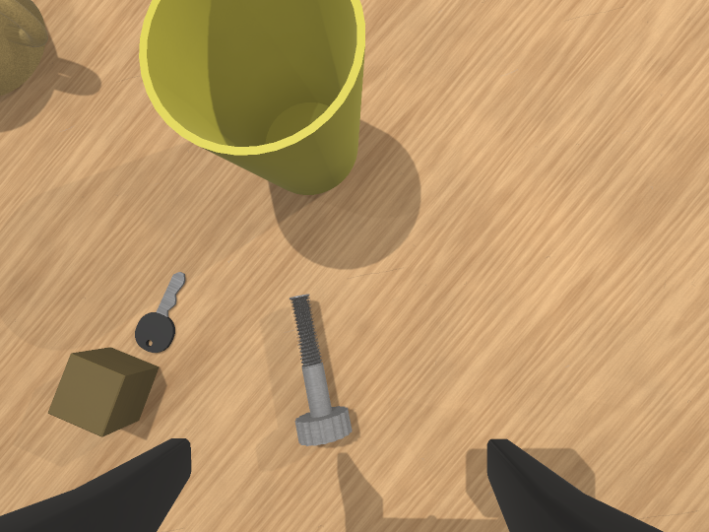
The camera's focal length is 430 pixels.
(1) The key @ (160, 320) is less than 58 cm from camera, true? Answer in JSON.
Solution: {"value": true}
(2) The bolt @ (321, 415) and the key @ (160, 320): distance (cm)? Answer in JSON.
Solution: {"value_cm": 11}
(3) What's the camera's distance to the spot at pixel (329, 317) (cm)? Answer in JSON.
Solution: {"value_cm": 25}
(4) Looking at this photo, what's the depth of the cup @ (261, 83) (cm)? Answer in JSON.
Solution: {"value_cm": 23}
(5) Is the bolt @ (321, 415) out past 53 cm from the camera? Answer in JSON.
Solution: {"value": false}
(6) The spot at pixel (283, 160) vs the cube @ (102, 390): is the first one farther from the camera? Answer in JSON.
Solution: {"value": false}
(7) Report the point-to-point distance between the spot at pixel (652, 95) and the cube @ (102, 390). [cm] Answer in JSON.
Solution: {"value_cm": 34}
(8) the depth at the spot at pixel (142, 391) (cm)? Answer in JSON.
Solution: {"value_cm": 25}
